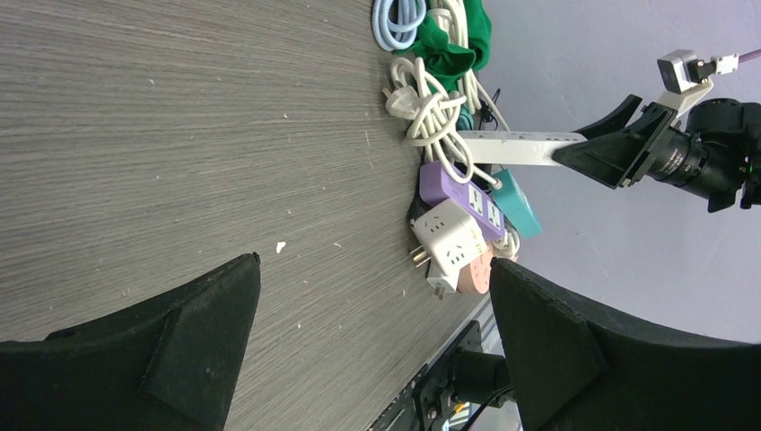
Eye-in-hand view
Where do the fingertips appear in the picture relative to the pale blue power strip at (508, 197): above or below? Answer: below
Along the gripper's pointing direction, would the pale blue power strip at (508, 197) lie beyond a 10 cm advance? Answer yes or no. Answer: yes
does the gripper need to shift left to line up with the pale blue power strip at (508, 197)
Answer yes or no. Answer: no
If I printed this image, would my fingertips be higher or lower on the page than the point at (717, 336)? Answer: higher
